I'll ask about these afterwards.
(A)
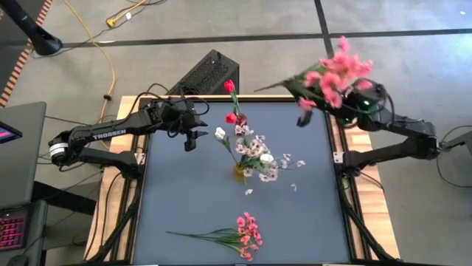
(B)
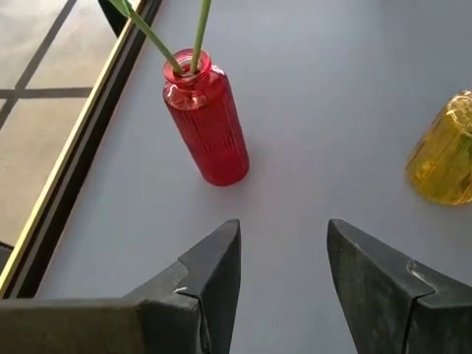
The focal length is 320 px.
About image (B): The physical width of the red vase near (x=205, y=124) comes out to forty-nine millimetres.
